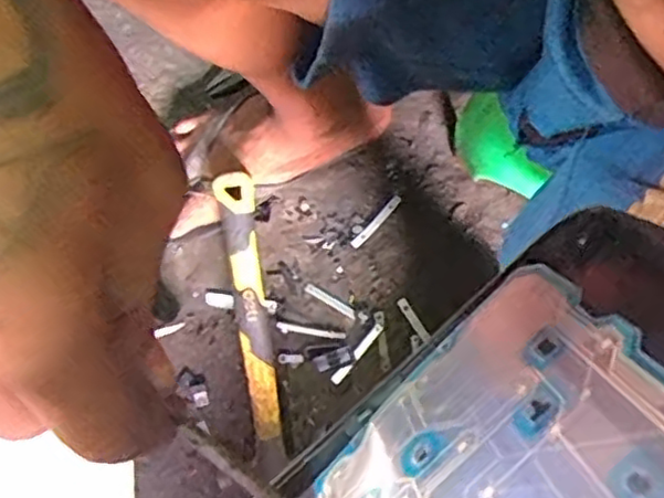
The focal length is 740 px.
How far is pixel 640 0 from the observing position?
36.4 centimetres

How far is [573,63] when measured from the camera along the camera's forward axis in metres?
0.415

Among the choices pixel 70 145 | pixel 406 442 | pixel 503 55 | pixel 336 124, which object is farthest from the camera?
pixel 336 124

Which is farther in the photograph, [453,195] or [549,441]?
[453,195]

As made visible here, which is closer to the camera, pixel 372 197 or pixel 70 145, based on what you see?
pixel 70 145

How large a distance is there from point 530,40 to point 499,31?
2.5cm

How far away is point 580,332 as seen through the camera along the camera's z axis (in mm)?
168

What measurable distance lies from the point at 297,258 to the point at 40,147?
0.585 metres

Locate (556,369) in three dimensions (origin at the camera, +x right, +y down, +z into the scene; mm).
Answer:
(50, 27, 165)

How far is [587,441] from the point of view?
0.142 metres

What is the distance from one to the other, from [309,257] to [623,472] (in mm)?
602

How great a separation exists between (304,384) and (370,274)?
12.3cm

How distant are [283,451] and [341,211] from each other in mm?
238

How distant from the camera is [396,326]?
703 mm

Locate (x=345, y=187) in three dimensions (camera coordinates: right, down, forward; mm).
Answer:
(13, -62, 739)

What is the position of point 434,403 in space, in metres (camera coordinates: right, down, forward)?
(0.027, 0.040, 0.193)

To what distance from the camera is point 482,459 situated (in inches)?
6.38

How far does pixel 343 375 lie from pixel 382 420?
0.486m

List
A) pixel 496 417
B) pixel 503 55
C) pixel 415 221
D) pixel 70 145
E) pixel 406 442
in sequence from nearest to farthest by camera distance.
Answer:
pixel 70 145 < pixel 496 417 < pixel 406 442 < pixel 503 55 < pixel 415 221

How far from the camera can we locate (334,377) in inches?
27.19

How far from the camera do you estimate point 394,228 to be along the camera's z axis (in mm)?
726

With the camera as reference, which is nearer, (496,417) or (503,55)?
(496,417)

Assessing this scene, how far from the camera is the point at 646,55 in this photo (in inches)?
14.66
